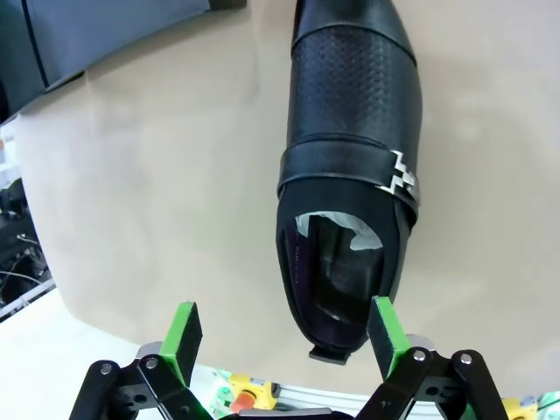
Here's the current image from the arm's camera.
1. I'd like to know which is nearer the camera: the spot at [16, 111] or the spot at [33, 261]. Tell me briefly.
The spot at [16, 111] is closest.
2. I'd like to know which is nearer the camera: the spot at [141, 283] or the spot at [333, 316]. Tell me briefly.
The spot at [333, 316] is closest.
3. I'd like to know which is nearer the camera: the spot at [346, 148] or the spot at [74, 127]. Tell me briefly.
The spot at [346, 148] is closest.
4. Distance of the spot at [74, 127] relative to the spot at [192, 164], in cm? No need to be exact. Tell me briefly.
20cm
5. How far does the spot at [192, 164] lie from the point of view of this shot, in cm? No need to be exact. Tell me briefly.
Roughly 29cm.
